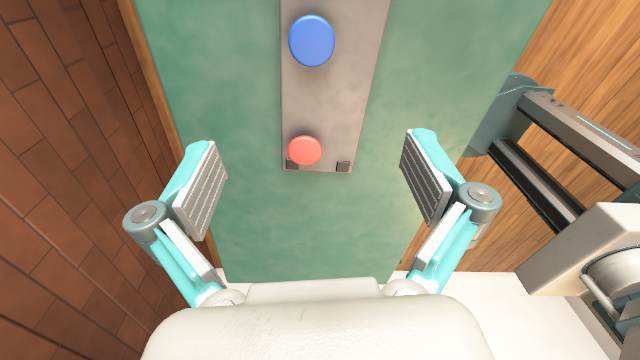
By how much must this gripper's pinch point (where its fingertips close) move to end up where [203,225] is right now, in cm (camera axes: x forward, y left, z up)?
(-2.4, 4.7, -3.5)

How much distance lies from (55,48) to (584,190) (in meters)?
3.069

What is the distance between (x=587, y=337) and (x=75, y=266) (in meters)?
3.815

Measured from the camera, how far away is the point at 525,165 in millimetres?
1089

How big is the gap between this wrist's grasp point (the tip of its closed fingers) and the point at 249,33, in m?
0.260

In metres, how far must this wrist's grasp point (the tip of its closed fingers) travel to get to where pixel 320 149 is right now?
0.270

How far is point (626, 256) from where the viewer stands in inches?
23.78

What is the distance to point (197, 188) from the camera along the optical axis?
10.7 cm

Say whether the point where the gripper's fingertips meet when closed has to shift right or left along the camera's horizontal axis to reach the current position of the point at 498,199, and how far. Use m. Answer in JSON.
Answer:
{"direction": "right", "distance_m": 0.067}

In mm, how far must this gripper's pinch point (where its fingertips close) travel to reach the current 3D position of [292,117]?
267

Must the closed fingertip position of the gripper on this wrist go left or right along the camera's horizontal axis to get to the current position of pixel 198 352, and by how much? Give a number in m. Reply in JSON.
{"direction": "left", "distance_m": 0.019}

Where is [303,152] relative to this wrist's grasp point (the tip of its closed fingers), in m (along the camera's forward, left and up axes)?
(0.270, 0.022, 0.030)

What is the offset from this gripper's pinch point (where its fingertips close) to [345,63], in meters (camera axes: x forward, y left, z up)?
(0.200, -0.038, 0.140)

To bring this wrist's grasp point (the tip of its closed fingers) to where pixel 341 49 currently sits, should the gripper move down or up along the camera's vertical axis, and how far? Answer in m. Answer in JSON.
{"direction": "up", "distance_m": 0.153}

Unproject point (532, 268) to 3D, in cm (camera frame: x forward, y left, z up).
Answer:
(78.7, -66.2, -27.6)

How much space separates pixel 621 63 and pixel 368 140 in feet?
5.703

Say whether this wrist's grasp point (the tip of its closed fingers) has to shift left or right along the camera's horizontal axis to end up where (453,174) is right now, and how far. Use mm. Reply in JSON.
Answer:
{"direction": "right", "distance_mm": 57}

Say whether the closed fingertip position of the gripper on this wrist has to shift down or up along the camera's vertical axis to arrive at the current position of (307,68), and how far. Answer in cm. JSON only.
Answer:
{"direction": "up", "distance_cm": 13.5}

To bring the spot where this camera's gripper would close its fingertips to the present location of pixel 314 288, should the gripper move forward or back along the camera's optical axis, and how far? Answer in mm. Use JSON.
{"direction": "back", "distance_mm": 75}

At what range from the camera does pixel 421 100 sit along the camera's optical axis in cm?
38.4
